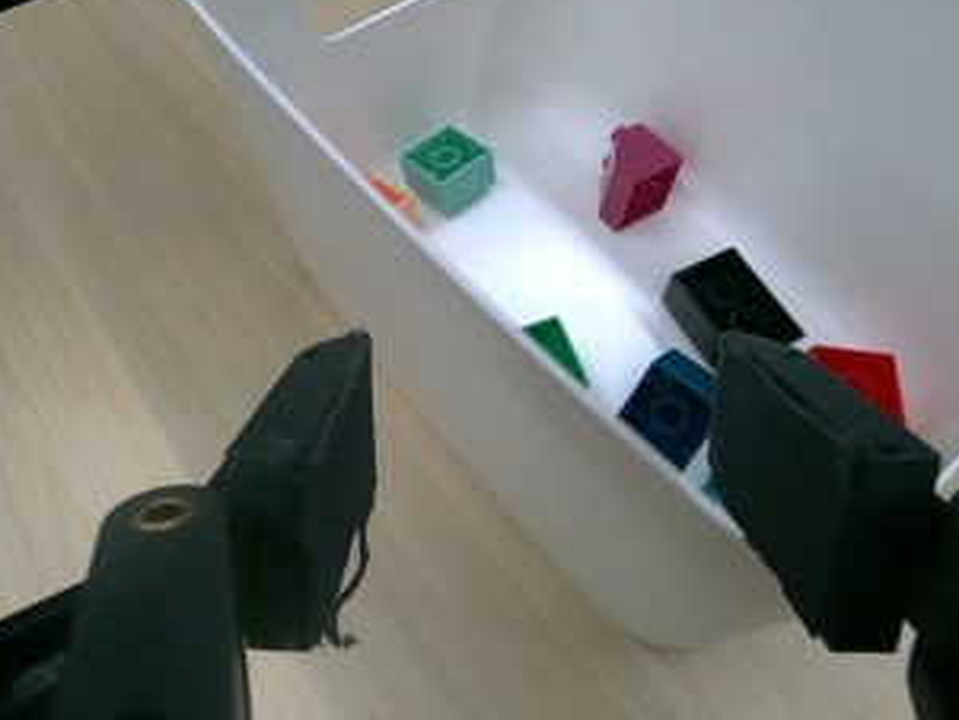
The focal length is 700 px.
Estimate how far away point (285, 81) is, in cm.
26.5
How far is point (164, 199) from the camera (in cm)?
34.2
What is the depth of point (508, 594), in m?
0.248
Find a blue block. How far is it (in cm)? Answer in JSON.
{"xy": [670, 406], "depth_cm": 25.9}
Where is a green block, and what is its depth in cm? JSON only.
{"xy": [447, 164], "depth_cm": 32.8}
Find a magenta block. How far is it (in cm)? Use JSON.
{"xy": [641, 164], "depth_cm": 30.4}
